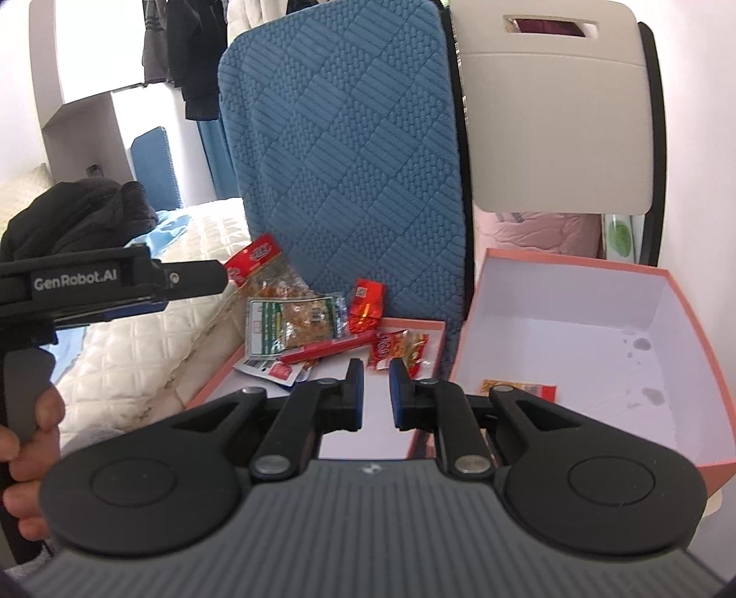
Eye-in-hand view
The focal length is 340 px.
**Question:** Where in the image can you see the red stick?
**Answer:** x=329, y=351

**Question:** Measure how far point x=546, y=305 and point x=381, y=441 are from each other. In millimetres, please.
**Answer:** roughly 304mm

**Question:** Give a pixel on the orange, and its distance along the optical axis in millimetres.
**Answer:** This photo doesn't show any orange.

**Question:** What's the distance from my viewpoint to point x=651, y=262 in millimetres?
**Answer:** Its depth is about 385mm.

